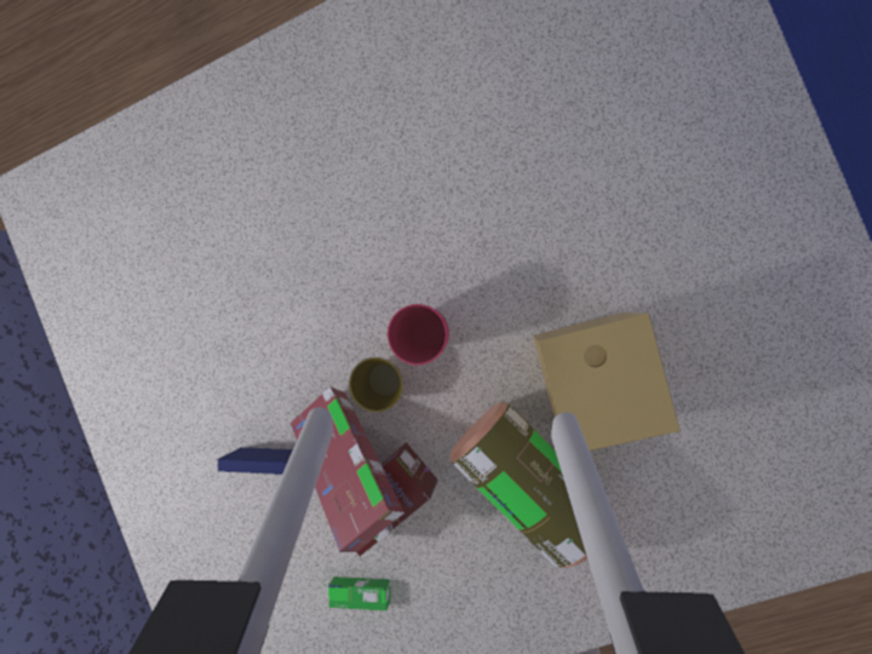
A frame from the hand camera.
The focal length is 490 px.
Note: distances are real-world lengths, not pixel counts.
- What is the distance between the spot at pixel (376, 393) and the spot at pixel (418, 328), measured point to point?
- 0.070 m.
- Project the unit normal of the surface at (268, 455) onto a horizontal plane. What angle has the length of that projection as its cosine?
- 1 degree.
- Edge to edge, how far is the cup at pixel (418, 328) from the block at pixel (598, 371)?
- 0.066 m.
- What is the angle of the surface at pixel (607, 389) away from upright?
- 90 degrees.
